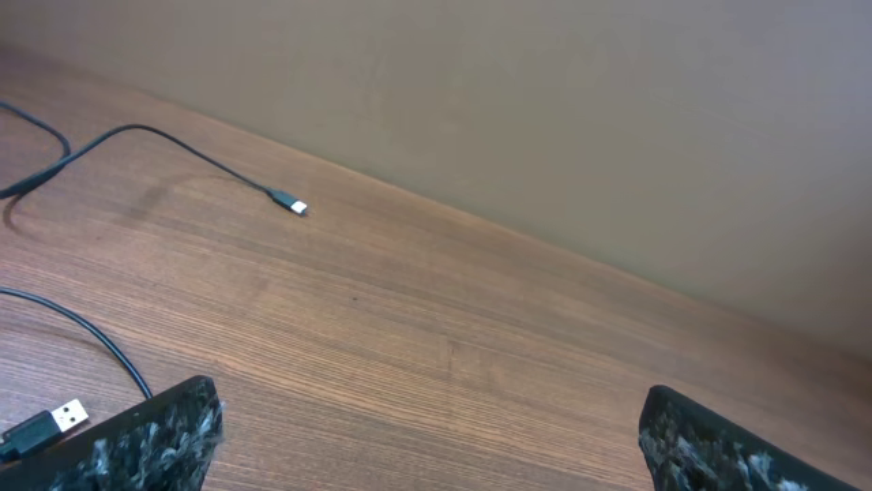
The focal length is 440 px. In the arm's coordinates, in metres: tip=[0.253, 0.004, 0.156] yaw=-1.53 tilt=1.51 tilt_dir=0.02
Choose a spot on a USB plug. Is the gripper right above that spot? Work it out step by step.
USB plug: at (37, 434)
Going straight down, the gripper lands: below the picture
Offset right in the picture ≈ -0.140 m
Offset up in the picture ≈ 0.071 m
Picture right, in the arm's axes = (cos(yaw), sin(yaw)) = (cos(-1.53), sin(-1.53)) = (0.041, -0.999)
Picture up, in the arm's axes = (-sin(yaw), cos(yaw)) = (0.999, 0.041)
Move = offset right × picture right + offset up × picture up = -0.140 × (0.041, -0.999) + 0.071 × (0.999, 0.041) = (0.065, 0.143) m
Target = tip + move = (0.253, 0.004) + (0.065, 0.143) = (0.318, 0.147) m
Distance to move = √(0.065² + 0.143²) = 0.157 m
Lined up (within 0.02 m)? 0.157 ≥ 0.02, so no
